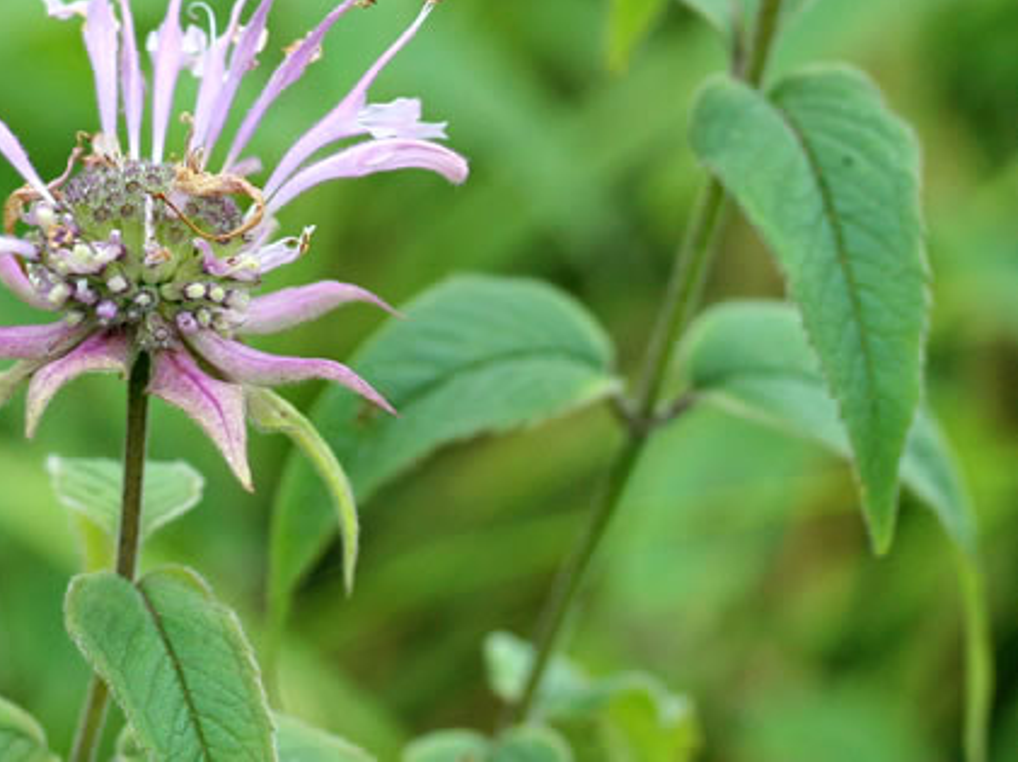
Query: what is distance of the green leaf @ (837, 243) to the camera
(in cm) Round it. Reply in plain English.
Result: The green leaf @ (837, 243) appears at a camera distance of 21cm.
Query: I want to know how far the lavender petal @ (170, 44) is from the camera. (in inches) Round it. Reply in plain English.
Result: Looking through the camera, the lavender petal @ (170, 44) is about 8in away.
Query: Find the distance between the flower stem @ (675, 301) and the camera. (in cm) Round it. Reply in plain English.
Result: The estimated depth of the flower stem @ (675, 301) from the camera is 24cm.
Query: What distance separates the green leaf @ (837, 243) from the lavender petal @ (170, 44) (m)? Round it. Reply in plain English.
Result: A string stretched from the green leaf @ (837, 243) to the lavender petal @ (170, 44) would measure 0.06m.
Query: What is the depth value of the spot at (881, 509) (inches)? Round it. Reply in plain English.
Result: The spot at (881, 509) sits 8in from the camera.
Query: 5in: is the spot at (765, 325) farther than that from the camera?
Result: Yes.
